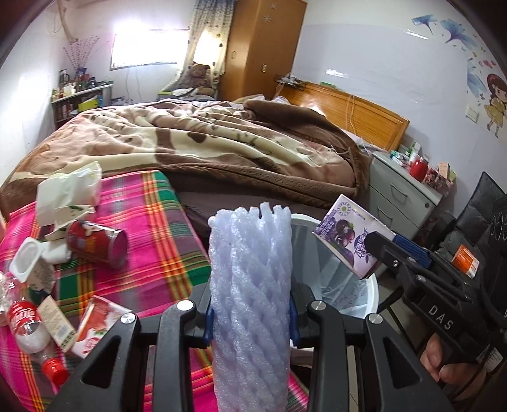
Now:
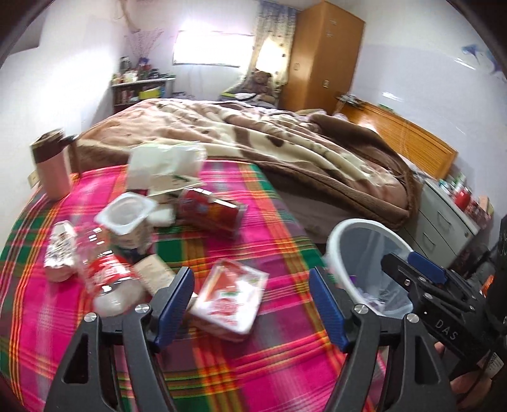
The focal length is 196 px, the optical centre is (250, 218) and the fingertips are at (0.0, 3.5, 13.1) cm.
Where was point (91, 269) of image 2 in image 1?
[9, 316]
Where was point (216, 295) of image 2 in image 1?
[89, 335]
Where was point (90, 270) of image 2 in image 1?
[9, 317]
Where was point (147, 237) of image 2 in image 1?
[50, 276]
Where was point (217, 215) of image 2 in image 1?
[93, 248]
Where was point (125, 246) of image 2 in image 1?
[33, 288]
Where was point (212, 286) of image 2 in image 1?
[84, 326]
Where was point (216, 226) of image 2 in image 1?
[95, 258]
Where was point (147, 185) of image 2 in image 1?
[53, 219]
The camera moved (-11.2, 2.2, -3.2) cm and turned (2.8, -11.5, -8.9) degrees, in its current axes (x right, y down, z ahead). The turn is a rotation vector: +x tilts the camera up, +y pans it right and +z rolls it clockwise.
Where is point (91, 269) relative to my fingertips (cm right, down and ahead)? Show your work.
Same point in image 1: (9, 316)
Lens distortion: too large to triangulate
Estimated depth ~ 13.0 cm
Right of the camera ~ -14.7 cm
Down from the camera ~ 4.6 cm
Offset = (right, down, depth) - fingertips = (-14.7, 4.6, 13.0) - (0.0, 3.5, 13.1) = (-14.7, 1.1, -0.1) cm
Between the fingers? no
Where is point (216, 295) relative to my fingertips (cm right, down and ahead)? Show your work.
Same point in image 1: (89, 335)
Lens distortion: too large to triangulate
Estimated depth ~ 16.5 cm
Right of the camera ~ -3.1 cm
Down from the camera ~ 7.0 cm
Offset = (right, down, depth) - fingertips = (-3.1, 7.0, 16.5) - (0.0, 3.5, 13.1) = (-3.1, 3.5, 3.4) cm
Between the fingers? no
